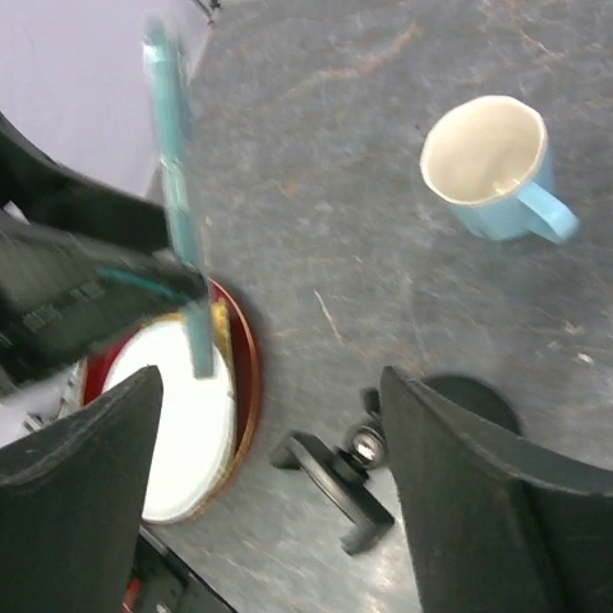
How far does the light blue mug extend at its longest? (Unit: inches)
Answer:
4.3 inches
